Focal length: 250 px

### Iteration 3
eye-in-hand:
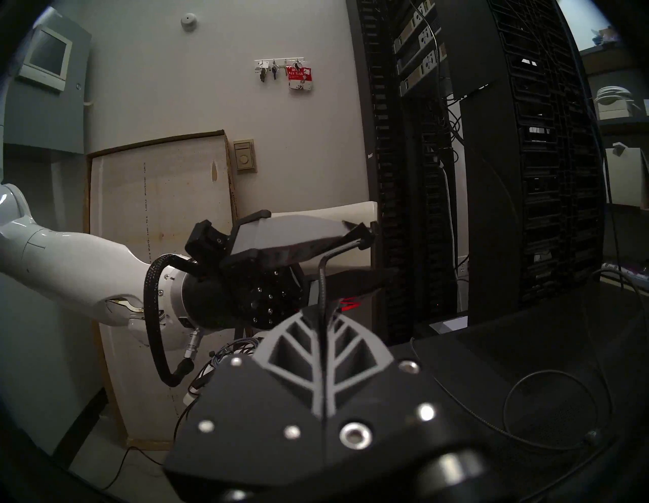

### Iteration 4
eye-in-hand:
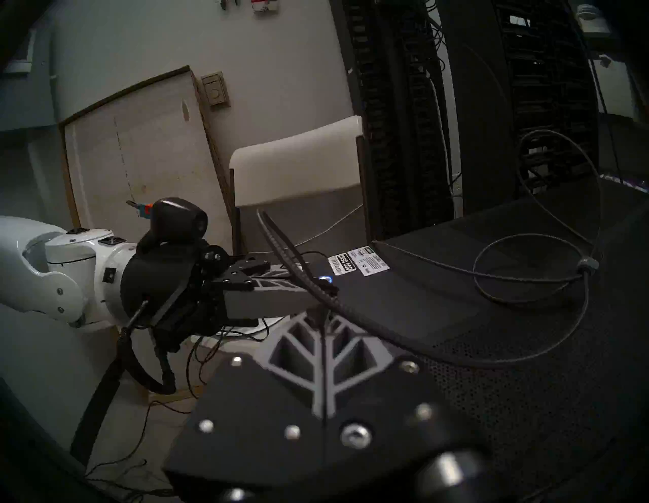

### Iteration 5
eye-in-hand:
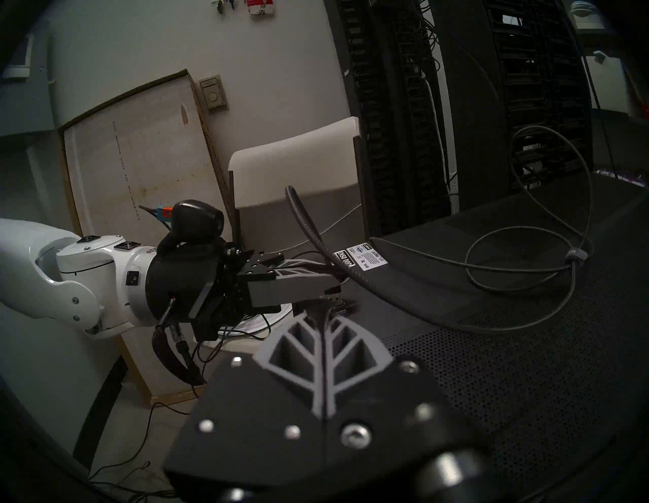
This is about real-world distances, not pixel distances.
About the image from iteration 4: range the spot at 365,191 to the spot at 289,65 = 665 millimetres

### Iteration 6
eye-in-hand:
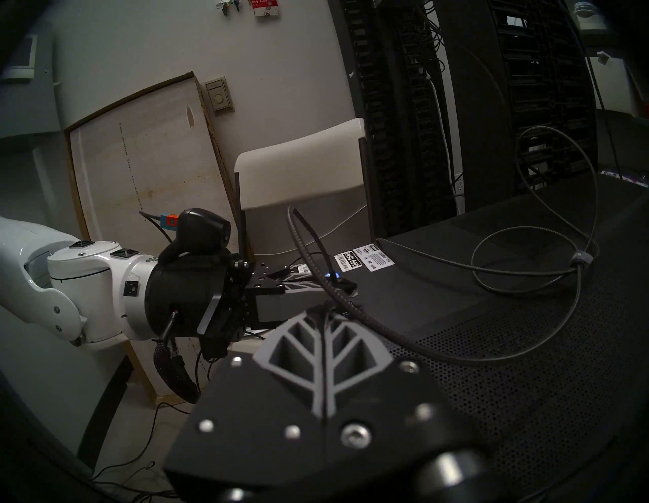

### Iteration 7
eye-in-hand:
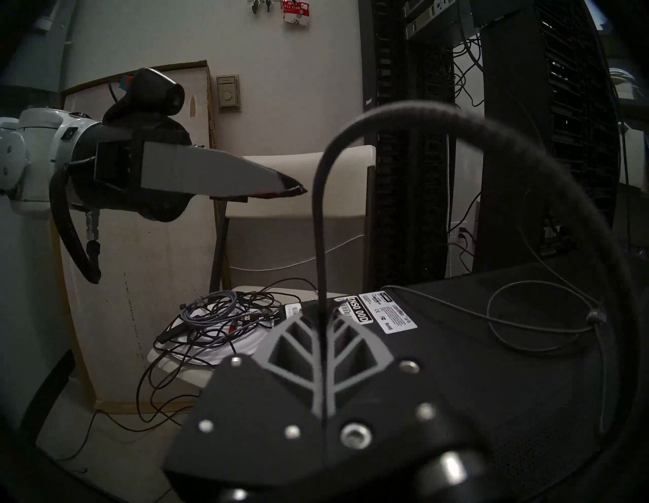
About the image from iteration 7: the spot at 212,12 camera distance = 767 millimetres
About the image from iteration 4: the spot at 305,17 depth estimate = 856 millimetres
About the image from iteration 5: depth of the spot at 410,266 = 263 millimetres
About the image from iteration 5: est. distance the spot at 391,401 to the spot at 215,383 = 49 millimetres
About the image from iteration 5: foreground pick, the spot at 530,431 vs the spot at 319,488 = The spot at 319,488
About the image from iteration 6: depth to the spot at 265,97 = 954 millimetres
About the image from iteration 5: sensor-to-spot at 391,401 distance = 61 millimetres
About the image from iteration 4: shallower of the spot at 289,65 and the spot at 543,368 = The spot at 543,368
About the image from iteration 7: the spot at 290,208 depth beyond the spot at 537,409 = 647 millimetres
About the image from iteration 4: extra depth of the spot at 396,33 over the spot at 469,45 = 459 millimetres
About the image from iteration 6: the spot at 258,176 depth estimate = 848 millimetres
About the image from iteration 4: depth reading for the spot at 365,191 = 681 millimetres
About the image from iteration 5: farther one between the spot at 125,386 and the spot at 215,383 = The spot at 125,386
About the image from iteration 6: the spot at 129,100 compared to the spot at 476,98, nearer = The spot at 476,98
